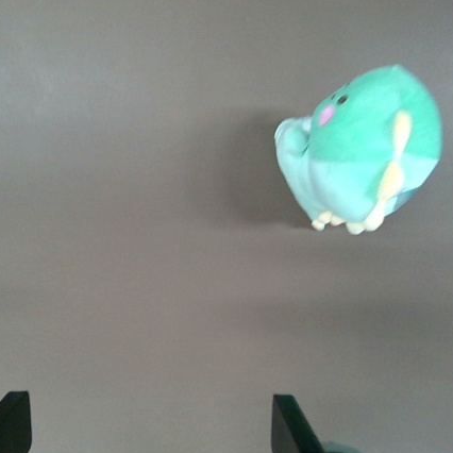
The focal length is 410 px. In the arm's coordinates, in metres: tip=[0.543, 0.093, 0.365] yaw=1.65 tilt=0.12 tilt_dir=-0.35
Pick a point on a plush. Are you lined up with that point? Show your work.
Plush: at (357, 157)
Going straight down, the gripper lands at: (185, 236)
Gap right in the image ≈ 0.143 m
Gap up in the image ≈ 0.095 m
Image right, in the arm's axes = (cos(yaw), sin(yaw)) = (cos(1.65), sin(1.65)) = (-0.079, 0.997)
Image up, in the arm's axes = (-sin(yaw), cos(yaw)) = (-0.997, -0.079)
Move = gap right · image right + gap up · image up = 0.143 · (-0.079, 0.997) + 0.095 · (-0.997, -0.079) = (-0.106, 0.135) m
Target = tip + move = (0.543, 0.093) + (-0.106, 0.135) = (0.437, 0.228) m
Length of the move = √((-0.106)² + 0.135²) = 0.172 m
Lined up (within 0.02 m)? 0.172 ≥ 0.02, so no
